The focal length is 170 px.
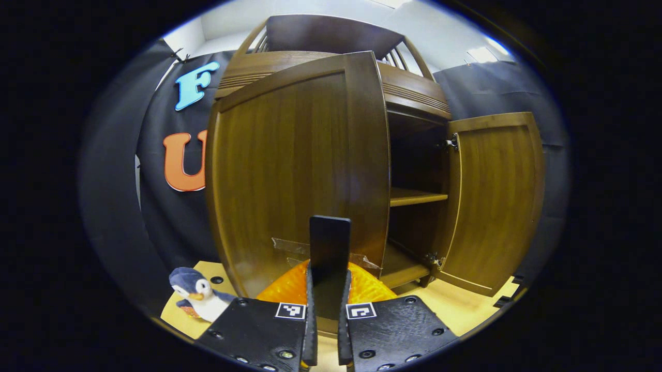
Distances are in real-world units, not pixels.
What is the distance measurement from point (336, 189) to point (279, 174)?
0.062 meters

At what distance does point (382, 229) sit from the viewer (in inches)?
4.97

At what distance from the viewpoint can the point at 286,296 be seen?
0.249 feet

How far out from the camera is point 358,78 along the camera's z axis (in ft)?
0.389

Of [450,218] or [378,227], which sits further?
[450,218]

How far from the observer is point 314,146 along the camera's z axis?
148 mm

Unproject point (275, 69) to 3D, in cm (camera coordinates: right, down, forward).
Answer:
(-9.8, -24.6, 21.5)

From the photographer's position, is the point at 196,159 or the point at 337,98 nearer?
the point at 337,98

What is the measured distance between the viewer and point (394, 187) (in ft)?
1.762

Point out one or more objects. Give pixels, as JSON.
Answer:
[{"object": "handle", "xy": [329, 248]}]

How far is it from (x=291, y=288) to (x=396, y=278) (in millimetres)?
437

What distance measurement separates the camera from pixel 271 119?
0.523 feet

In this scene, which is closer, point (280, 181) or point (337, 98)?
point (337, 98)

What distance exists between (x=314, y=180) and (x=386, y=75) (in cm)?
32.2

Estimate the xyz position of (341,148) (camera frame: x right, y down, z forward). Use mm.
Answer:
(10, -39, 141)

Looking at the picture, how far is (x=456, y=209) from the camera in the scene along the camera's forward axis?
315 millimetres

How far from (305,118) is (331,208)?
0.102 metres

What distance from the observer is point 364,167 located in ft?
0.429
